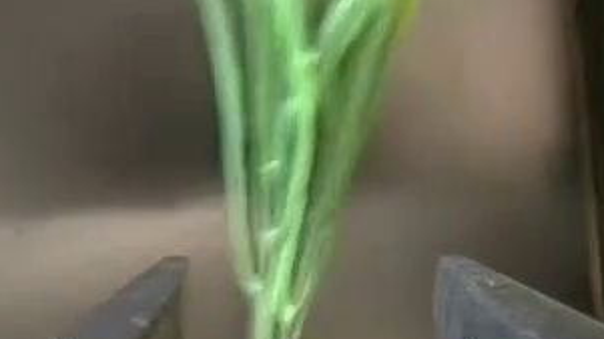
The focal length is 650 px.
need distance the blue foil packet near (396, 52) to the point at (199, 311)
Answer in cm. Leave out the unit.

no blue foil packet visible

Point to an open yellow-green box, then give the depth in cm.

not found

